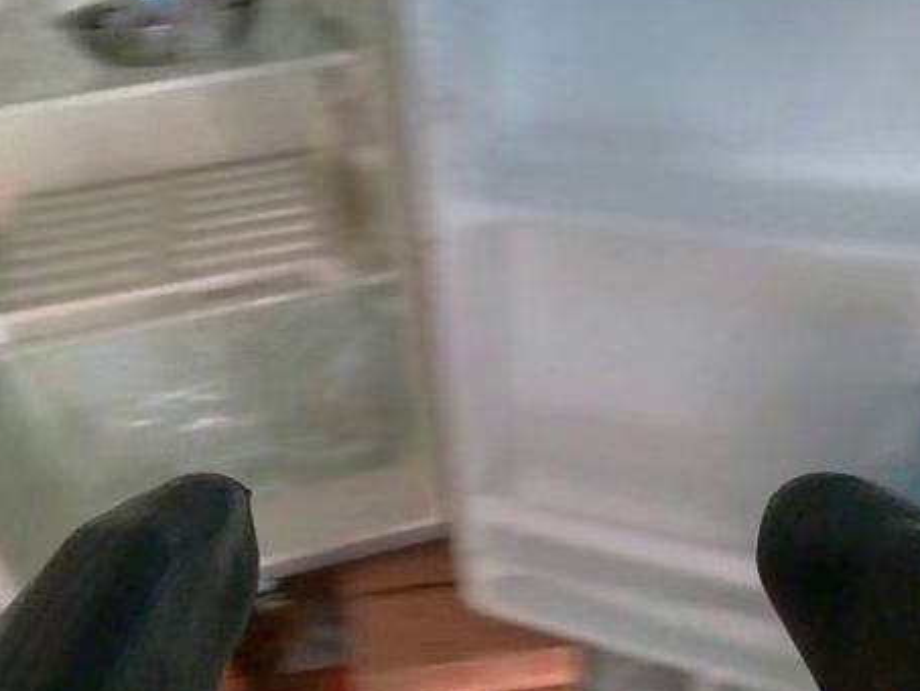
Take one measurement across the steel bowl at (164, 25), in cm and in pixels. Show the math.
True size: about 13.1 cm
Endpoints: (76, 38), (257, 12)
Size in pixels = sqrt((257 - 76)^2 + (38 - 12)^2) = 183 px
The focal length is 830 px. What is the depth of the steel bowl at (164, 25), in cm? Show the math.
Distance from the camera = focal length * true size / size in pixels = 830 * 13.1 / 183 = 59.4 cm
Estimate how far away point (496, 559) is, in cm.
63.5
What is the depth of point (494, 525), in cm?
61.0
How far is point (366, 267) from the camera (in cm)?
71.6
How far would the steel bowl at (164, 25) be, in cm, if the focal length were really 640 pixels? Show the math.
Distance from the camera = focal length * true size / size in pixels = 640 * 13.1 / 183 = 45.8 cm
